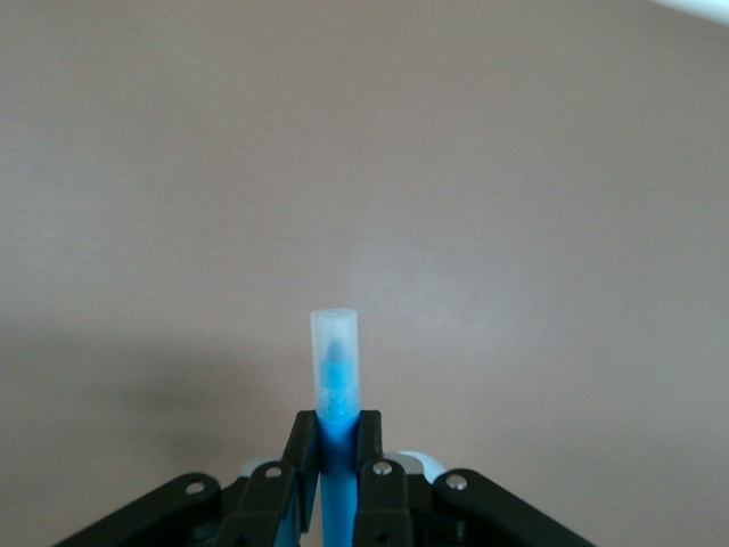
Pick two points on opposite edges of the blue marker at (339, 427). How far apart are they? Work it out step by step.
Actual size ≈ 1.2 cm
Edge pixels: (319, 428), (355, 427)
Size in pixels = √((355 - 319)² + (428 - 427)²) = 36 px
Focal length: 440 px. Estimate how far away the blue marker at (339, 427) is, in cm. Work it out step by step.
Distance = focal length · actual size / size in pixels = 440 · 1.2 / 36 = 14.7 cm
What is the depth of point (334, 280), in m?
0.36
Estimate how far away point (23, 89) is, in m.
0.34
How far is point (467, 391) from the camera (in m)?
0.36
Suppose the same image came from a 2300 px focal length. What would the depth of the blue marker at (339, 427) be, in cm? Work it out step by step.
Distance = focal length · actual size / size in pixels = 2300 · 1.2 / 36 = 76.7 cm
